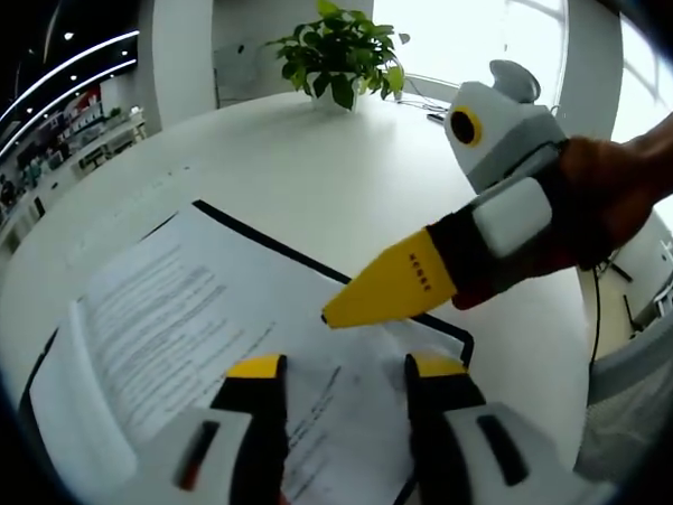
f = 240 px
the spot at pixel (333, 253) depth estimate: 19.6 centimeters
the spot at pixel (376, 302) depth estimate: 8.8 centimeters
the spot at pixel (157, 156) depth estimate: 40.4 centimeters
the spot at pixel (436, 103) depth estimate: 104.7 centimeters
